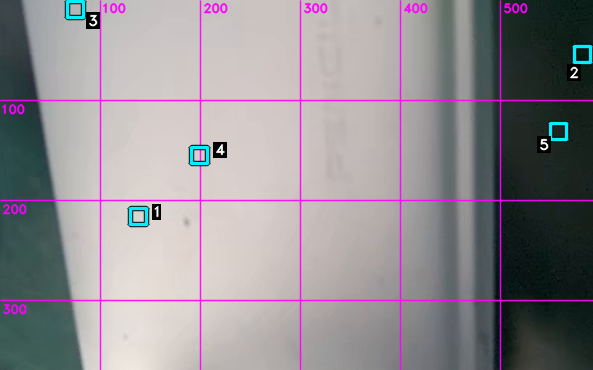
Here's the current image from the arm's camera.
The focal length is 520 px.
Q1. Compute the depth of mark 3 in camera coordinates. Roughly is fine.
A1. 4 inches.

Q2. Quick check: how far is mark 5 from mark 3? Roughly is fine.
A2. Straight line: 4 inches.

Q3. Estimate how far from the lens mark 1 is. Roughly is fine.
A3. Mark 1 sits about 4 inches away.

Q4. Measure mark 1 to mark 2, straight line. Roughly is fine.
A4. Roughly 3 inches in a straight line.

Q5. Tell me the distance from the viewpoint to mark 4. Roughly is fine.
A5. The depth is 4 inches.

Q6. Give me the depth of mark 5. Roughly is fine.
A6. About 4 inches from the camera.

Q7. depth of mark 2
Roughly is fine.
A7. Maybe 4 inches.

